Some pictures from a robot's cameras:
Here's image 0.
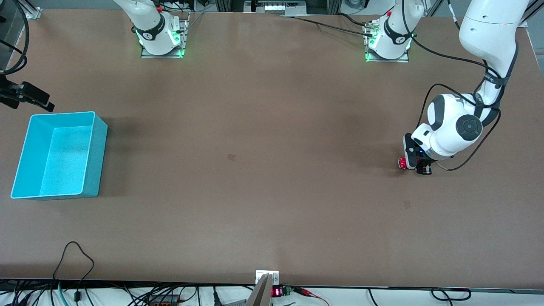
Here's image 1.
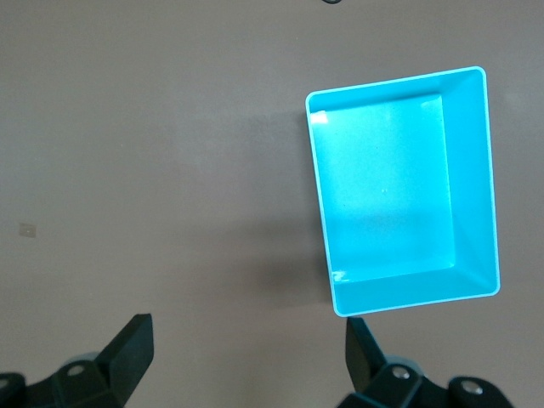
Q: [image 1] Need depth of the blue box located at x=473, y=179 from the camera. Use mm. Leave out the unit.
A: 480
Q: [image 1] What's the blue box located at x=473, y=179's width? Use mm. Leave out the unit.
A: 250
